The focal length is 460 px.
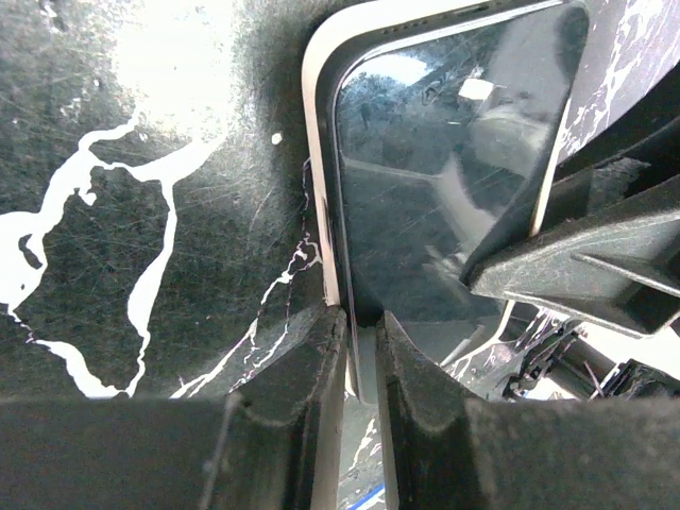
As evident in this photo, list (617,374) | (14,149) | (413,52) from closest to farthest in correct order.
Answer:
(14,149)
(413,52)
(617,374)

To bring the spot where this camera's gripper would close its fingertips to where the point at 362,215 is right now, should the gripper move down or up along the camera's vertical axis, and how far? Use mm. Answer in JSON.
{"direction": "up", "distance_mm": 30}

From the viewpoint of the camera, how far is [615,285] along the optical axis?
167 millimetres

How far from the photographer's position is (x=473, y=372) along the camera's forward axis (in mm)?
350

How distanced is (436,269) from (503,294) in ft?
0.104

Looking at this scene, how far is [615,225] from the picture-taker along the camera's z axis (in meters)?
0.142

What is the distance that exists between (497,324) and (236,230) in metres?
0.120

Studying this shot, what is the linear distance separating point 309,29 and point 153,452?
0.091 meters

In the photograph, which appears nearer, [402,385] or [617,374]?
[402,385]

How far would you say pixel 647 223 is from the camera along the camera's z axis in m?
0.139

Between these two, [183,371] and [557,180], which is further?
[557,180]

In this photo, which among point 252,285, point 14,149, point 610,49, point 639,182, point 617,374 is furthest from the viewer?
point 617,374

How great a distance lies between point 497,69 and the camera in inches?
4.43

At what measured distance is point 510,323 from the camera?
340 millimetres

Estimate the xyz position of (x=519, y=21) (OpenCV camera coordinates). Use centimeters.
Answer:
(4.3, -5.6, 10.8)

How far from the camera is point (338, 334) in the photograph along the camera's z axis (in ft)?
0.383

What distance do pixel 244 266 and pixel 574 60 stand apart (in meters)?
0.104

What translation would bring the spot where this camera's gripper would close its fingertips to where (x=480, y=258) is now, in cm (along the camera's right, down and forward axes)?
(4.1, -1.8, 0.4)

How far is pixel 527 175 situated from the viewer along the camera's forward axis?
138mm

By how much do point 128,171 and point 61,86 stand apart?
0.019 m

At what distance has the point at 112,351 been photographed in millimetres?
111

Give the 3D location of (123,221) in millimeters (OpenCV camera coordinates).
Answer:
(-43, -7, 95)

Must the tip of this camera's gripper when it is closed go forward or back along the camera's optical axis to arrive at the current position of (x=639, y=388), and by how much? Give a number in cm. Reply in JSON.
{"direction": "forward", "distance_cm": 30.8}

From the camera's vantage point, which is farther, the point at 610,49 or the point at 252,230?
the point at 610,49

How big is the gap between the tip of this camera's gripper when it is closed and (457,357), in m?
0.063

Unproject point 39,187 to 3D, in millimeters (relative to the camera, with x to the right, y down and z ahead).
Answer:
(-52, -12, 82)

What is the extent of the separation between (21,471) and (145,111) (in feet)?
0.228
